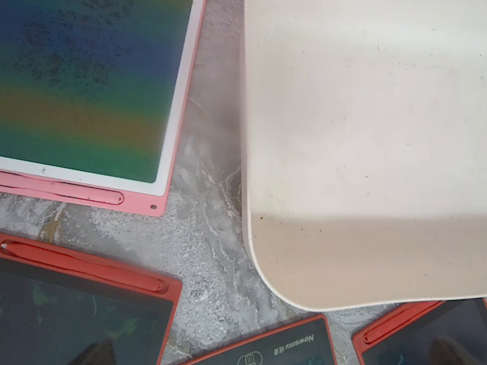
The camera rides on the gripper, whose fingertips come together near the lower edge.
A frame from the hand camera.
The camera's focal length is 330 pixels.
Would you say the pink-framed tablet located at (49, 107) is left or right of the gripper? Left
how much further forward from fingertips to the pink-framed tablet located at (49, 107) 0.194 m
